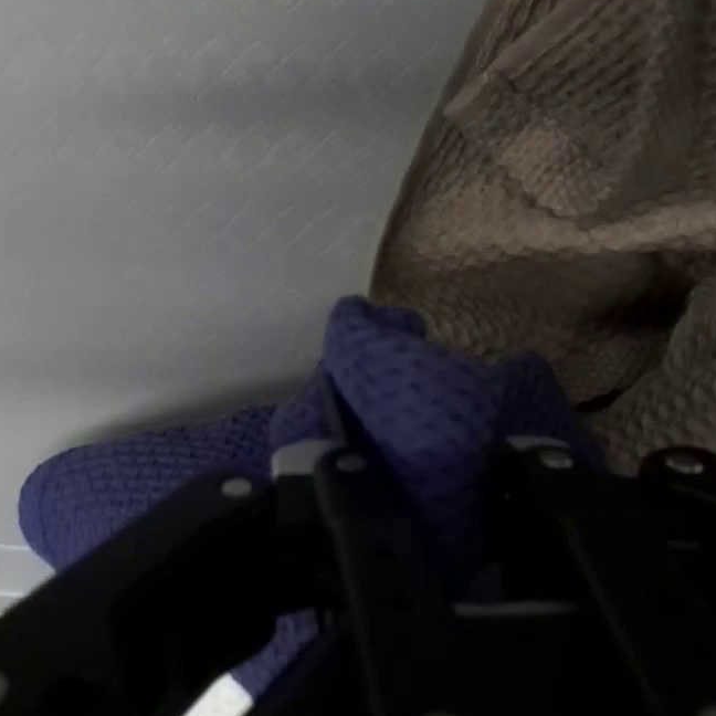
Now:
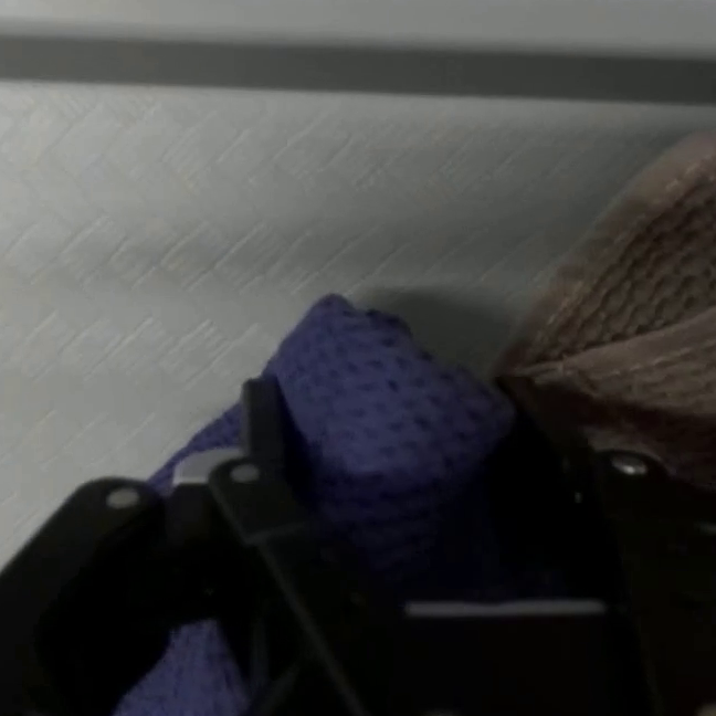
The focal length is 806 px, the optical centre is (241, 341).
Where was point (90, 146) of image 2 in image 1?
out of view
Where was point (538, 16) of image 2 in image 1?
out of view
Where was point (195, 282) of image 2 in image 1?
out of view
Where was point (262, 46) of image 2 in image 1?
out of view
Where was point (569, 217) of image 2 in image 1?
out of view
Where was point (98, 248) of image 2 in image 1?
out of view
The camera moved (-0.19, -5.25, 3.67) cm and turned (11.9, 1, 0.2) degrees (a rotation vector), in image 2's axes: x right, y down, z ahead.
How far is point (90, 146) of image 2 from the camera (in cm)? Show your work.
Match in image 1: out of view, so can't triangulate
Estimated depth: about 17.2 cm
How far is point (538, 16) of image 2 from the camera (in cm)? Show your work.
Match in image 1: out of view, so can't triangulate
Estimated depth: about 14.8 cm
